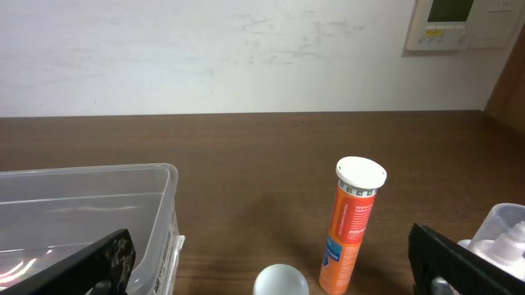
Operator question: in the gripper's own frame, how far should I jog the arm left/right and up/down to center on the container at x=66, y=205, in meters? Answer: Left 0.196 meters; down 0.093 meters.
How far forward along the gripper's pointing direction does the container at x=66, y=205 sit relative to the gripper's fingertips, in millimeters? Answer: 144 millimeters.
